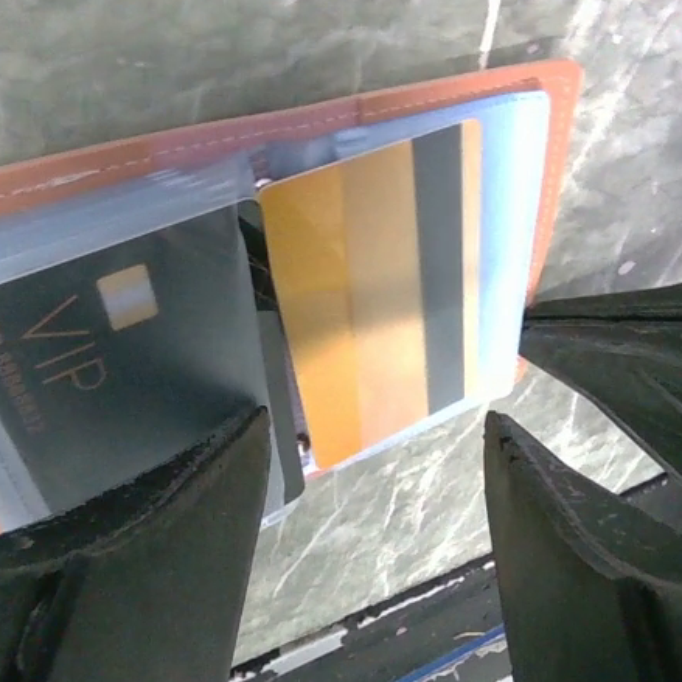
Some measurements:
Question: Drag the dark card at (101, 364) horizontally toward the nearest side edge of the frame. Which of its sides is at the back, right or left?
Answer: right

Question: An arrow in the image starts at the dark card at (101, 364) and ends at the gold-striped card at (389, 286). Ignoring vertical movement, which way does it point, left or right?
Answer: right

